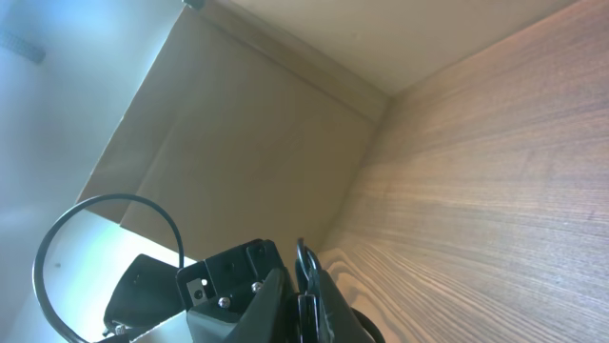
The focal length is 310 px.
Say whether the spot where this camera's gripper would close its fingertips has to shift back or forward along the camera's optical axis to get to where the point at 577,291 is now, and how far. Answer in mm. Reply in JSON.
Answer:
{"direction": "forward", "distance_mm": 224}

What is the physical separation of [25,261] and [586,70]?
9.225ft

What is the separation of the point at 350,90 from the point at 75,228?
2.06 m

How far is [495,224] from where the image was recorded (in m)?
0.45

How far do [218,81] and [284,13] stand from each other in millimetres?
299

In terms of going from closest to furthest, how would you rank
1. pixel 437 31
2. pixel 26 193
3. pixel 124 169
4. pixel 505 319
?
1. pixel 505 319
2. pixel 437 31
3. pixel 124 169
4. pixel 26 193

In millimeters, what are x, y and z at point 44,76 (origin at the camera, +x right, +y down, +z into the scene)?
(-1748, -640, 2077)

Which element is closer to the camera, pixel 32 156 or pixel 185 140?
pixel 185 140

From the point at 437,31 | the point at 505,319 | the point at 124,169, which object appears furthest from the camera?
the point at 124,169

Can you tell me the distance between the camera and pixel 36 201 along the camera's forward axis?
202.9 centimetres

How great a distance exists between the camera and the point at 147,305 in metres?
0.24

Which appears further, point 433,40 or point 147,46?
point 147,46

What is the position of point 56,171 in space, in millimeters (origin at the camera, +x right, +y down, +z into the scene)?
(-1650, 8, 2060)

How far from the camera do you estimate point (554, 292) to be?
13.28 inches

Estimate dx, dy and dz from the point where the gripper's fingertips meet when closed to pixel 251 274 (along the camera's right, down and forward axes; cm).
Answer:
(-3.3, 3.5, 11.3)

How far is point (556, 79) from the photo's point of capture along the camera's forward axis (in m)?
0.47

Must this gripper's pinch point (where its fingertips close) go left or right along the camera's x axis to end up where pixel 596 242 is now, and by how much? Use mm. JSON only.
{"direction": "right", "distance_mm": 313}

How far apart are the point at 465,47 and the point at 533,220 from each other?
489mm

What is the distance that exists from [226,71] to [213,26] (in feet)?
0.52

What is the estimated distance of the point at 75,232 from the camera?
2.05 metres

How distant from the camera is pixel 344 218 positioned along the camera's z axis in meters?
0.95

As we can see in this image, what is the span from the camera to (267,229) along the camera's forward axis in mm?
1008

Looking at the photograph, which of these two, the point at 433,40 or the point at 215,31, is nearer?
the point at 433,40

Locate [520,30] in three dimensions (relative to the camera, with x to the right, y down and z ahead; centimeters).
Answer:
(43.5, -27.8, 60.7)

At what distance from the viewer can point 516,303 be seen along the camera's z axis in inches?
14.49

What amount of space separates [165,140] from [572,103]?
0.98m

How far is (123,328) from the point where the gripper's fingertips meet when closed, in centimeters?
22.3
